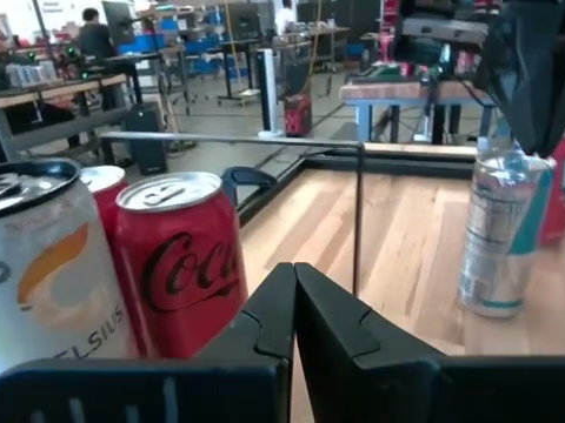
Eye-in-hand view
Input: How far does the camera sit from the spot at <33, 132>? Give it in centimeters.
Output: 296.4 cm
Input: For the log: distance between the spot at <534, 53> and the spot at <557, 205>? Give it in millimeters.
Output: 262 mm
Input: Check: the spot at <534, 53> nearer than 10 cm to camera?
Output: no
